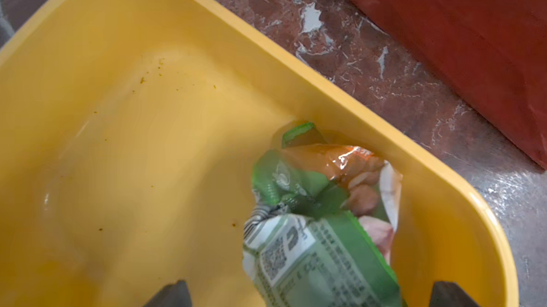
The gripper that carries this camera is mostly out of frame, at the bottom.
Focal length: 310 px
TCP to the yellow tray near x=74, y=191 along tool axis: 8.4 centimetres
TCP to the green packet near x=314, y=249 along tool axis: 1.4 centimetres
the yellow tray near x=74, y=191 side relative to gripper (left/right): Left
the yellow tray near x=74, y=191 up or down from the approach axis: Down
